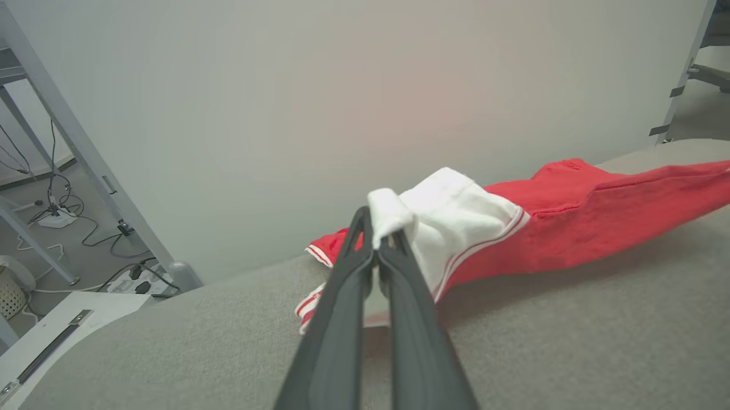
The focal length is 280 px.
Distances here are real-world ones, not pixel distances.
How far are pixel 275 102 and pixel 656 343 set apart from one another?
0.447 m

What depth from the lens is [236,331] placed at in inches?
10.08

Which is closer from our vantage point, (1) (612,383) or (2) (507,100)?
(1) (612,383)

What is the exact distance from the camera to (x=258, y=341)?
0.798 ft

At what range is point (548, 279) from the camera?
0.244 metres

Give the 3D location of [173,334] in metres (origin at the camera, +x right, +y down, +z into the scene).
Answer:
(-0.189, 0.138, 0.267)

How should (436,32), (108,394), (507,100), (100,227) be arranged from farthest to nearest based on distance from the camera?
(100,227) → (507,100) → (436,32) → (108,394)

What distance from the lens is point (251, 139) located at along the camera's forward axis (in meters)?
0.406

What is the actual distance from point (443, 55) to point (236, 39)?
0.281 meters

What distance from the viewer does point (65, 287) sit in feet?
2.882

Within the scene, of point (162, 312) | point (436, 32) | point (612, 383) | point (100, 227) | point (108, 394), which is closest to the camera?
point (612, 383)

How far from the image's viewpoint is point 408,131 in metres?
0.451

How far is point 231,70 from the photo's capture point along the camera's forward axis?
1.146ft

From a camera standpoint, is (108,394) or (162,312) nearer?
(108,394)

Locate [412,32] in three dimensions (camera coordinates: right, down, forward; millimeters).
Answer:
(66, -225, 380)

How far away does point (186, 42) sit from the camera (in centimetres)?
32.5

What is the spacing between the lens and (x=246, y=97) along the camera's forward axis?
0.371 meters

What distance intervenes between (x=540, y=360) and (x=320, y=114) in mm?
365

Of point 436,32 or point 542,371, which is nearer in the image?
point 542,371

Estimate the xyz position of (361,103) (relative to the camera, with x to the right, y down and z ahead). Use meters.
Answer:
(-0.004, -0.136, 0.407)

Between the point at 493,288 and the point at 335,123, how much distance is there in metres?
0.297

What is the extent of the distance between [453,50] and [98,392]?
564 mm

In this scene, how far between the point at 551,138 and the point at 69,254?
1662mm
